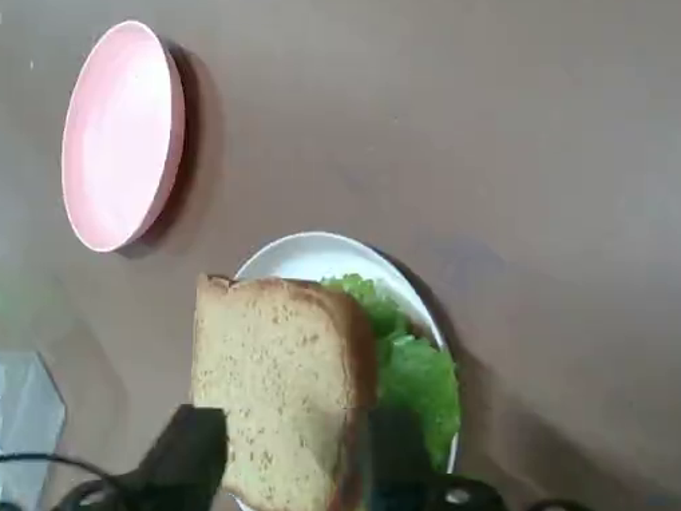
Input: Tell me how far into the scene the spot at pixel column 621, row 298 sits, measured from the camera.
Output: 20.8 cm
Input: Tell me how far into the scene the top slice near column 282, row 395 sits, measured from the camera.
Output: 23.0 cm
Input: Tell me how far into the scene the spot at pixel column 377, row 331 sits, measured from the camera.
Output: 24.6 cm
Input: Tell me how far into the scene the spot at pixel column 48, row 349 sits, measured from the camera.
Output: 57.2 cm
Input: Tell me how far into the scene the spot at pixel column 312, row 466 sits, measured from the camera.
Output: 20.8 cm
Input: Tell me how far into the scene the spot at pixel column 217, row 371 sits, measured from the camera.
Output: 27.4 cm
